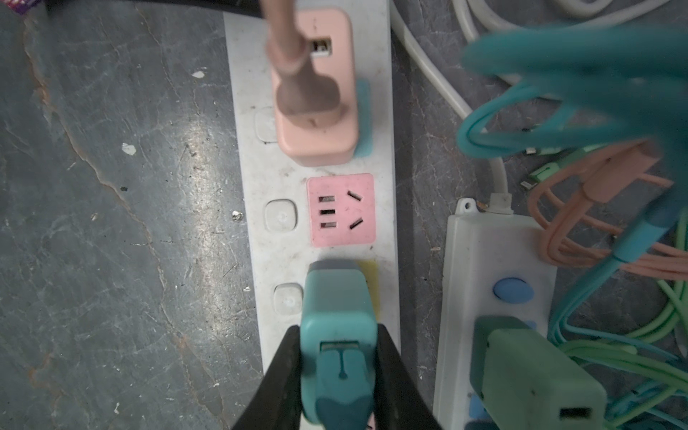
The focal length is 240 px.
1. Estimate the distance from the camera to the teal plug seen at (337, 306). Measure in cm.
8
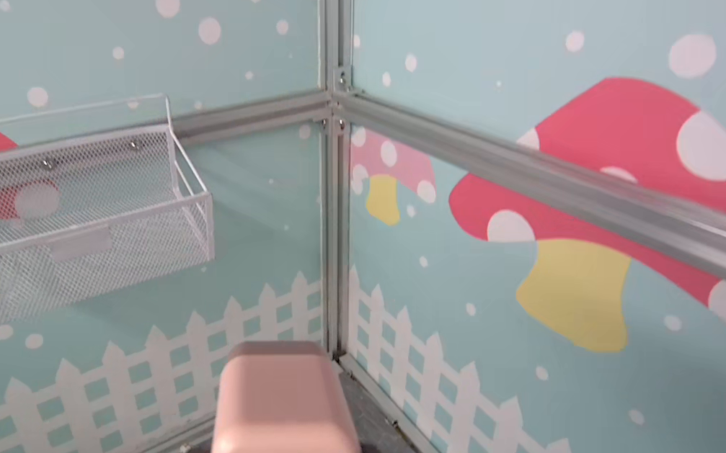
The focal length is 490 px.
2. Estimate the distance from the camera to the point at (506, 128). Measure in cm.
50
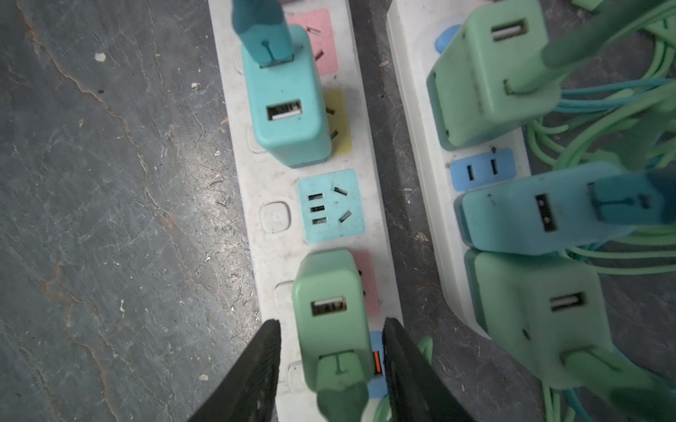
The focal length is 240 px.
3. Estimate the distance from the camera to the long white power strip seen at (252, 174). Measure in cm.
13
